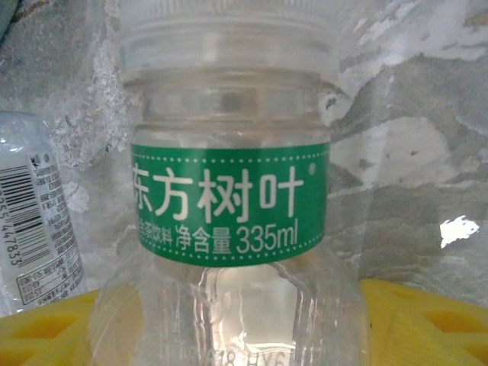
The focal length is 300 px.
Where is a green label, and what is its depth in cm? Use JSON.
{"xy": [217, 207], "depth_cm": 6.2}
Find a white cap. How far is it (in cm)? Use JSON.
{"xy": [168, 34], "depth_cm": 6.5}
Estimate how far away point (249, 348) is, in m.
0.07
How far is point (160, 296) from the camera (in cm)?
7.3
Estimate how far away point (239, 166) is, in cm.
6.1
